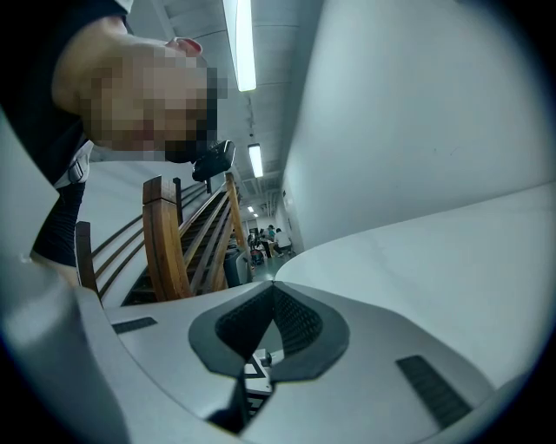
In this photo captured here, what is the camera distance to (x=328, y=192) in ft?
4.100

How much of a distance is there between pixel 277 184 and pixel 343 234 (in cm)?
326.8

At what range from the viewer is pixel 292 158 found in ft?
6.988

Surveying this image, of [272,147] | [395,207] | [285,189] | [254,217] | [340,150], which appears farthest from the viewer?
[254,217]

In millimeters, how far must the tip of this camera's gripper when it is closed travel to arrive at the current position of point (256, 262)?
3984

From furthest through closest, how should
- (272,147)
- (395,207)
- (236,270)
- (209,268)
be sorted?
(272,147) → (236,270) → (209,268) → (395,207)

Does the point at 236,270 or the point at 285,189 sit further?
the point at 285,189

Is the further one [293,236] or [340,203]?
[293,236]

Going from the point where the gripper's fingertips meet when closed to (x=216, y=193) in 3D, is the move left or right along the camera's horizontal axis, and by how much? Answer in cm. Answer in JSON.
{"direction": "left", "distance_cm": 86.5}

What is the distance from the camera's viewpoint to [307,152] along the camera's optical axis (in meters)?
1.474

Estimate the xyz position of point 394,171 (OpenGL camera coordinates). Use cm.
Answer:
(56.7, 23.9, -49.5)

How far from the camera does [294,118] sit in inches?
60.36

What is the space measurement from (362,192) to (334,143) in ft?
1.556

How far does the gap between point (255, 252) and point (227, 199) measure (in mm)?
2049

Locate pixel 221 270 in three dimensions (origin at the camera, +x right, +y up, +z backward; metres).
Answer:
(-0.739, -0.644, -1.548)

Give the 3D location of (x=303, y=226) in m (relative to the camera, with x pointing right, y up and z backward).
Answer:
(0.468, -0.125, -2.430)

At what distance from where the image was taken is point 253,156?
2219 millimetres

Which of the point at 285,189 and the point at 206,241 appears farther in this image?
the point at 285,189

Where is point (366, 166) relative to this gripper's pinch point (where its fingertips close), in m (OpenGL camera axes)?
(0.542, 0.385, -0.577)

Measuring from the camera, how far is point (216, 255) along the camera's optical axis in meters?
1.514

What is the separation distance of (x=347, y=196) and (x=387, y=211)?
37.6 centimetres

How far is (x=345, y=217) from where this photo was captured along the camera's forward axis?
1.060 meters

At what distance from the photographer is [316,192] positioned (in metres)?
1.531

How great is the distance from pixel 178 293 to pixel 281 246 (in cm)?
353.0

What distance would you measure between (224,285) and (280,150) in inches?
109.49

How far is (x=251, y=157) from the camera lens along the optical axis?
223.5 centimetres

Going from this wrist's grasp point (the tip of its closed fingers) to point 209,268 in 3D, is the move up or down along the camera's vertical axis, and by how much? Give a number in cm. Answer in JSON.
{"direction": "down", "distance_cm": 47.6}
